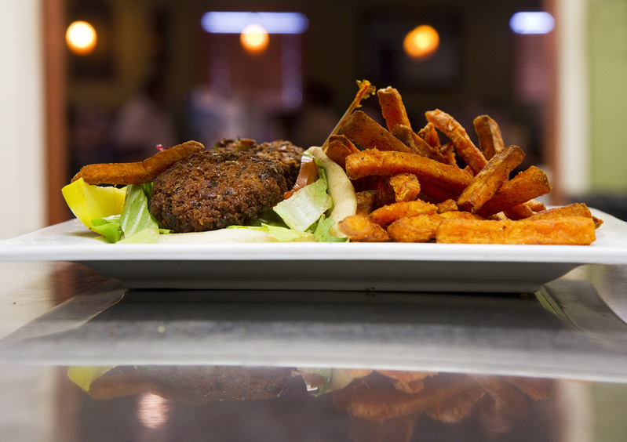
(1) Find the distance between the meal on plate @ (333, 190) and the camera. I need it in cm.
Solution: 47.3
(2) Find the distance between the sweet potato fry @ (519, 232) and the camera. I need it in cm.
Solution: 38.0
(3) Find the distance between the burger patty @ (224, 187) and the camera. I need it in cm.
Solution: 46.3
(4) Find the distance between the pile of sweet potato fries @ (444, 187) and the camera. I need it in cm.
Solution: 44.1
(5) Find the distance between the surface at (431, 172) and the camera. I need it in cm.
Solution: 43.0
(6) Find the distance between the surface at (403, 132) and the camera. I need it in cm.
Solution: 46.1
